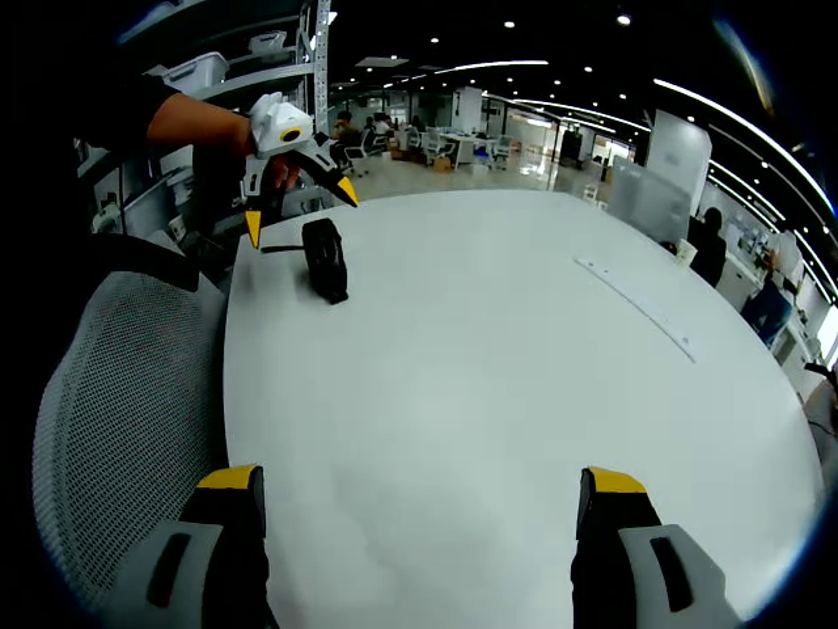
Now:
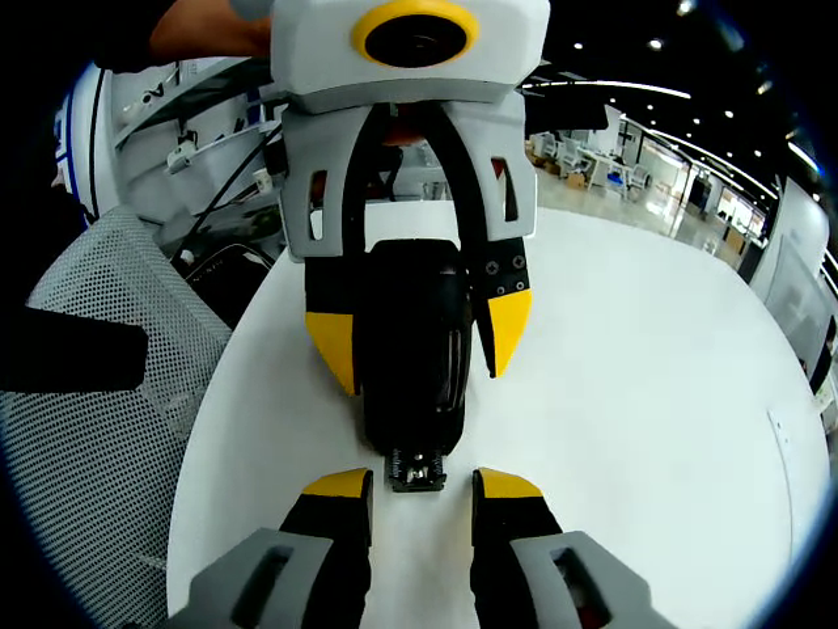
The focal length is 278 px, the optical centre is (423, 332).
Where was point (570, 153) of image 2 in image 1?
[433, 141]
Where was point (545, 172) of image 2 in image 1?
[412, 163]
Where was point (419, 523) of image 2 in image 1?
[345, 310]
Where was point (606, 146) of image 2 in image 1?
[470, 125]
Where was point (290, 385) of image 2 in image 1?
[274, 295]
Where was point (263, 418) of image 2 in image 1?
[266, 308]
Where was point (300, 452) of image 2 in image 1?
[288, 310]
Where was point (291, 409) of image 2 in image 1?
[278, 300]
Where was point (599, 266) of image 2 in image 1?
[423, 215]
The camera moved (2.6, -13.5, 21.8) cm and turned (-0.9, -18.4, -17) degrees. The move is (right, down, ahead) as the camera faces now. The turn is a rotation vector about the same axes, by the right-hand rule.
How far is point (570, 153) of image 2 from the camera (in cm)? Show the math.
Match in image 1: (433, 141)
Lens distortion: too large to triangulate
Depth ~ 296.4 cm
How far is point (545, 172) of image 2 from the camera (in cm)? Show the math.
Match in image 1: (412, 163)
Lens distortion: too large to triangulate
Depth ~ 342.2 cm
